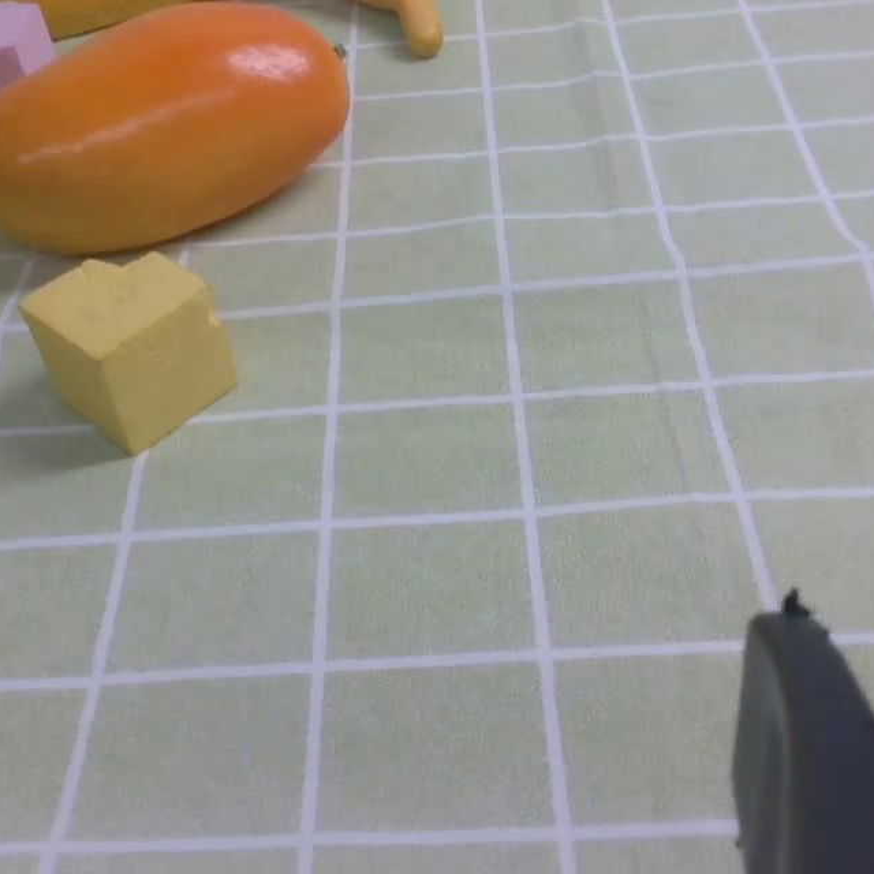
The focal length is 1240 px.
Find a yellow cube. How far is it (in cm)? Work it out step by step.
Pixel: (130, 348)
Edge pixels: (86, 260), (181, 424)
Apparent size = √((181 - 86)² + (424 - 260)²) = 190 px
Physical size ≈ 5.0 cm
Depth = focal length × physical size / apparent size = 1240 × 5.0 / 190 = 32.6 cm
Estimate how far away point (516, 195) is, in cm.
38.7
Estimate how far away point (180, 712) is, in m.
0.26
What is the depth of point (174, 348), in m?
0.32
